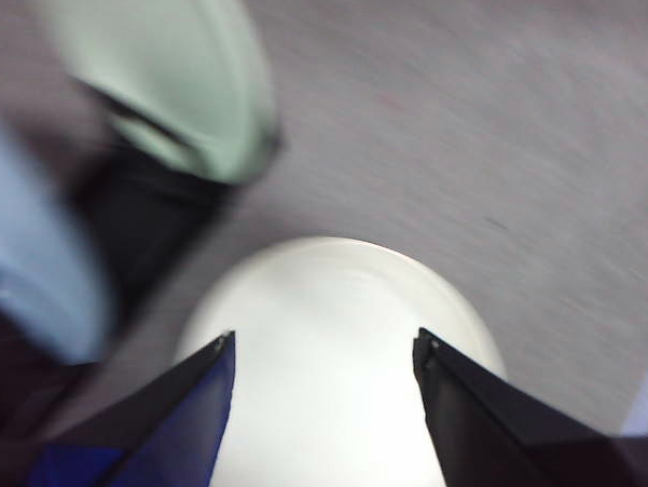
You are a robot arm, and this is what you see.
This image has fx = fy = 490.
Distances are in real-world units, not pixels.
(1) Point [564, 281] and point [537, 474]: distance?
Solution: Roughly 30.8 centimetres in a straight line.
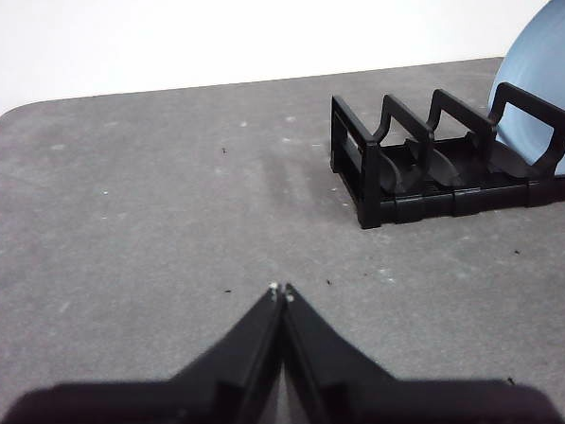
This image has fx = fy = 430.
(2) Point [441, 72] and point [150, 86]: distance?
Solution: Roughly 49.9 centimetres in a straight line.
